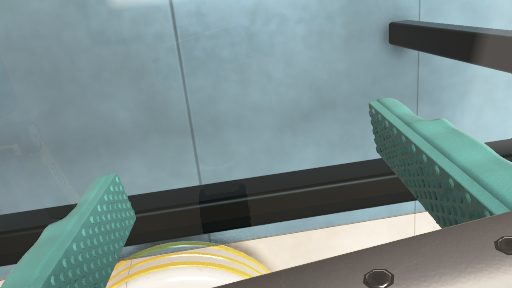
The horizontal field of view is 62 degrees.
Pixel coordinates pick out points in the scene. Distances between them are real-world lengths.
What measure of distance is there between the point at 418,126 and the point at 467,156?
0.090 ft

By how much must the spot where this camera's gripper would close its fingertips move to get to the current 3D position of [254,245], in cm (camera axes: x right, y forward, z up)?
(-0.1, 102.6, -28.1)

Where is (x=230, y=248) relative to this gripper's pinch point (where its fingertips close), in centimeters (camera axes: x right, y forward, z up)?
(-6.4, 94.1, -26.9)

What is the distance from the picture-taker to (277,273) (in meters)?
0.074

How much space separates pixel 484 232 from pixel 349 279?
23 millimetres

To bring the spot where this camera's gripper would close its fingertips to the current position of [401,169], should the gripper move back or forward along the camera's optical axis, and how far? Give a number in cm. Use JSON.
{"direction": "back", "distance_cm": 3.1}

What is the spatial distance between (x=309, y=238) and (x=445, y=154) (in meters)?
1.147

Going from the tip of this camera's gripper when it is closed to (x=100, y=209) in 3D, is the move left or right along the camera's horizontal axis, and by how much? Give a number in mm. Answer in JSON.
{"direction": "left", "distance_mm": 54}

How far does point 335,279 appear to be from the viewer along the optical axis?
0.225 feet

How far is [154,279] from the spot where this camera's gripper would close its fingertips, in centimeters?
88.9

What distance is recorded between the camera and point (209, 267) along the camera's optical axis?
1019 mm

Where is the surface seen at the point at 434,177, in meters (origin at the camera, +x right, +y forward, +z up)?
(0.051, 0.121, -0.010)

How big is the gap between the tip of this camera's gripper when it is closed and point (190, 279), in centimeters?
87.7

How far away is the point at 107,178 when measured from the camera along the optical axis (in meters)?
0.180

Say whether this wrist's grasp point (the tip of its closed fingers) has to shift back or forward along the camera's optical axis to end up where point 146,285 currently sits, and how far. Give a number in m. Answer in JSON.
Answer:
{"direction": "forward", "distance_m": 0.799}

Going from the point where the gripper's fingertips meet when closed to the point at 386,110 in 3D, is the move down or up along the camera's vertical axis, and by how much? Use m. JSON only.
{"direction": "up", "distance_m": 0.021}

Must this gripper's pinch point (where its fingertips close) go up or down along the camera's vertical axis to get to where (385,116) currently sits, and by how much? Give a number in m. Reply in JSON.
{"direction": "up", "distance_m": 0.018}

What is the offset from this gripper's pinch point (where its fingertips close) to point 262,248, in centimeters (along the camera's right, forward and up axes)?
(2.2, 103.3, -29.1)

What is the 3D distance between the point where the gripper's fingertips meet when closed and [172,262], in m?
0.901

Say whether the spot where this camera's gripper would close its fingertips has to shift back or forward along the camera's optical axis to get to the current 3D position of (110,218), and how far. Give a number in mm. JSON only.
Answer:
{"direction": "back", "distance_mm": 21}
